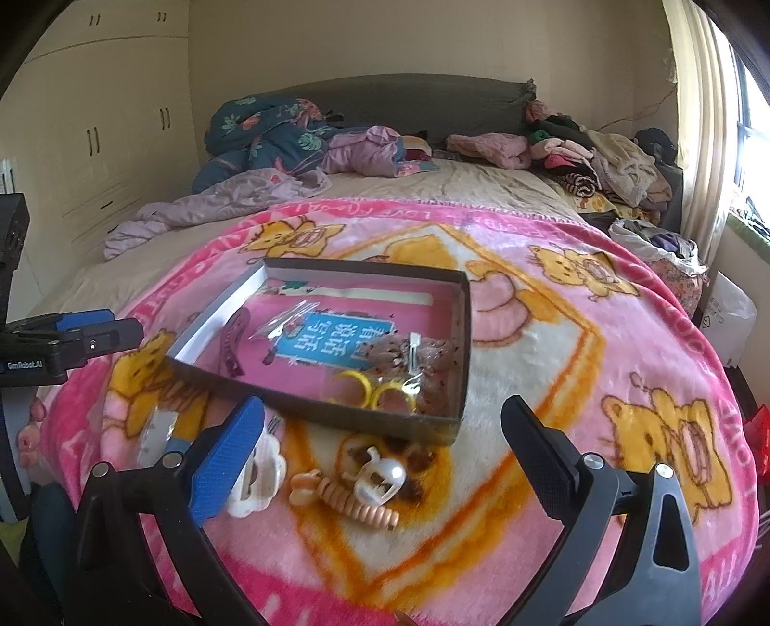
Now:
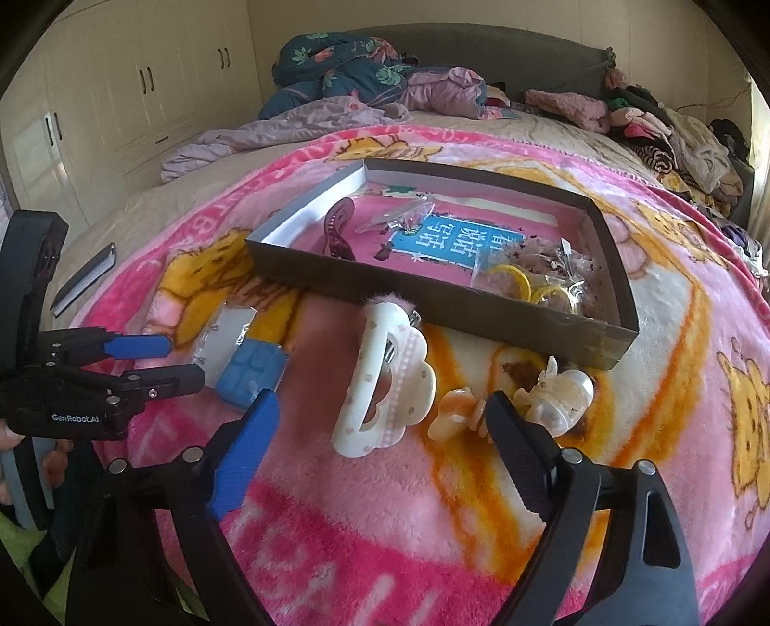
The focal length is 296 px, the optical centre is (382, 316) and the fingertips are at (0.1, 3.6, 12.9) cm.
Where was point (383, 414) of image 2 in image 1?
[254, 490]
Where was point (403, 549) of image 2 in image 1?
[282, 577]
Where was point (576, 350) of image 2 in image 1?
[416, 433]
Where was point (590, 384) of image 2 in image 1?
[399, 470]
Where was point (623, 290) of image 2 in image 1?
[465, 374]
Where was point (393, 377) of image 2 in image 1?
[257, 466]
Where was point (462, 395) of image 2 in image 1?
[306, 477]
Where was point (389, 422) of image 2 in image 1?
[258, 495]
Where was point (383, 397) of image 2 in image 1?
[254, 478]
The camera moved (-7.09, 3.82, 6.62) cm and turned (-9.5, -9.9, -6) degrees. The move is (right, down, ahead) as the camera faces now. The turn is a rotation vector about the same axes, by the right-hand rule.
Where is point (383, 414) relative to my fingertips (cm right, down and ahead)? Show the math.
Match in image 1: (254, 490)
Lens distortion: too large to triangulate
Depth ≈ 13.3 cm
Right of the camera ≈ 0.1 cm
Down from the camera ≈ 4.6 cm
From the fingertips = (right, down, depth) - fingertips = (0.1, 4.6, 13.3) - (0.1, 3.6, 12.9) = (0.0, 1.0, 0.4) cm
Between the fingers? maybe
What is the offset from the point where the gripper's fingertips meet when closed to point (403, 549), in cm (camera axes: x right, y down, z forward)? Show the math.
Match in image 1: (282, 577)
Lens distortion: too large to triangulate
Depth ≈ 11.0 cm
Right of the camera ≈ 1.0 cm
Down from the camera ≈ 11.2 cm
From the fingertips = (right, down, depth) - fingertips = (1.0, 11.2, 11.0) - (0.1, 3.6, 12.9) = (0.9, 7.6, -1.9) cm
Between the fingers? no
